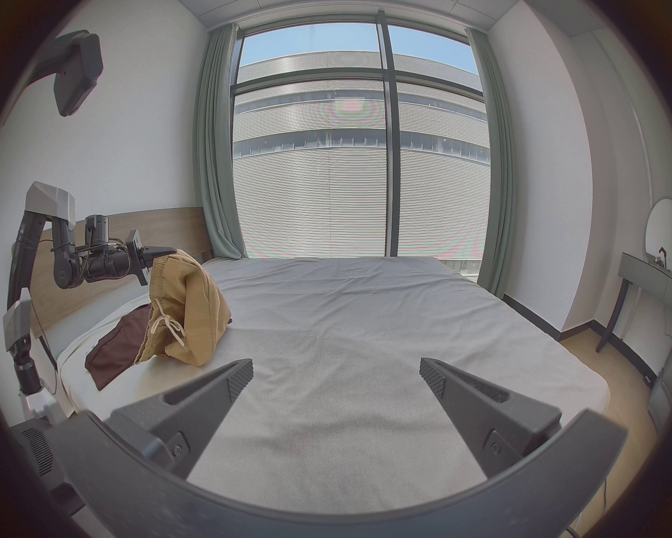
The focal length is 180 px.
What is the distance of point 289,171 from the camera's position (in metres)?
1.373

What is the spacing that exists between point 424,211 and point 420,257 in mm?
386

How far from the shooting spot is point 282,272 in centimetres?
112.1

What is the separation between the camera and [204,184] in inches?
47.46

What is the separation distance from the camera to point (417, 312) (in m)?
0.640

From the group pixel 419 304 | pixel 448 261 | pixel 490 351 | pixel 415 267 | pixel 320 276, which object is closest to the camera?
pixel 490 351

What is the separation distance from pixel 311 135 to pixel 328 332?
1519 mm

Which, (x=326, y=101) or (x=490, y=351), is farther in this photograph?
(x=326, y=101)

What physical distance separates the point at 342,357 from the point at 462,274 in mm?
1599

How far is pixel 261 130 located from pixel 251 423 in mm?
1849

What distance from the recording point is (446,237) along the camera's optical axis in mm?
1419

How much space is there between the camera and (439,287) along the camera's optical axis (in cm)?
85.4

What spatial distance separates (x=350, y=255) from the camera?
160.4cm

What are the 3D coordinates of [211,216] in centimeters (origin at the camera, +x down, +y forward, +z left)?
(-43.6, 129.4, 102.6)

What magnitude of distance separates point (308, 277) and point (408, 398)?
0.803 metres

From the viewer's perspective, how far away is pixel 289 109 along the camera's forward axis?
3.991 feet

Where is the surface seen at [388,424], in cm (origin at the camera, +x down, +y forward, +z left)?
(28.8, 26.4, -9.9)

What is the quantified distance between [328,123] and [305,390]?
68.55 inches

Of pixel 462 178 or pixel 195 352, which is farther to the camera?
pixel 462 178

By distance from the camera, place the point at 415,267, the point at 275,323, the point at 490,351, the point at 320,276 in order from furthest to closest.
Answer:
the point at 415,267 > the point at 320,276 > the point at 275,323 > the point at 490,351

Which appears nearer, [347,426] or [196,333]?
[347,426]

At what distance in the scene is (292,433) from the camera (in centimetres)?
25.6

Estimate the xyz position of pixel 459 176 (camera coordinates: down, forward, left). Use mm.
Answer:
(-792, 1260, -1062)
